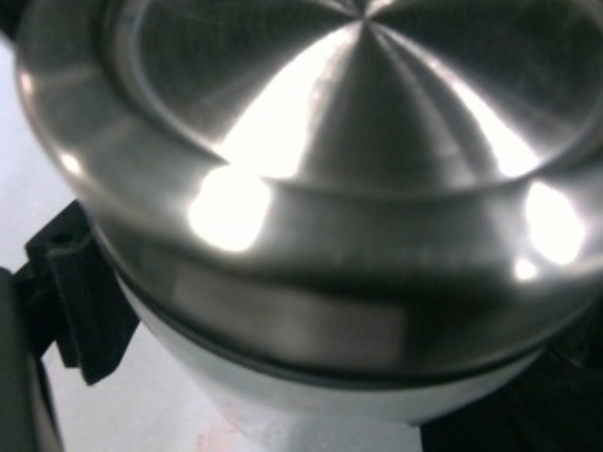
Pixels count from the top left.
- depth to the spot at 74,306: 7.6 centimeters
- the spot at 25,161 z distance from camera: 29.8 centimeters
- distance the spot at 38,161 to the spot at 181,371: 19.6 centimeters
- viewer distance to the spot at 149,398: 21.5 centimeters
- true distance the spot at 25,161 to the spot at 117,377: 18.4 centimeters
